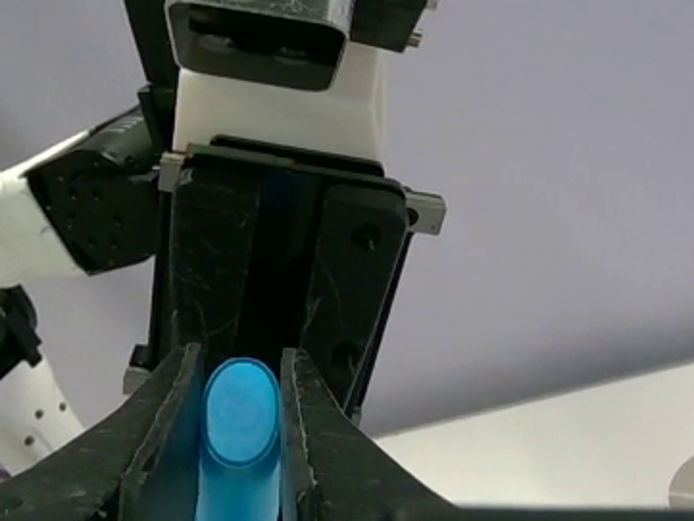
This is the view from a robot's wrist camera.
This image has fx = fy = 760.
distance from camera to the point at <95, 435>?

Approx. 3.7 in.

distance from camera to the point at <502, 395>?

Approx. 36.9 in.

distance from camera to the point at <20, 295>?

Approx. 19.8 in.

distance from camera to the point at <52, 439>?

Approx. 20.4 in.

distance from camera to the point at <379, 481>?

Approx. 3.2 in.

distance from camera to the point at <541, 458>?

Approx. 30.2 in.

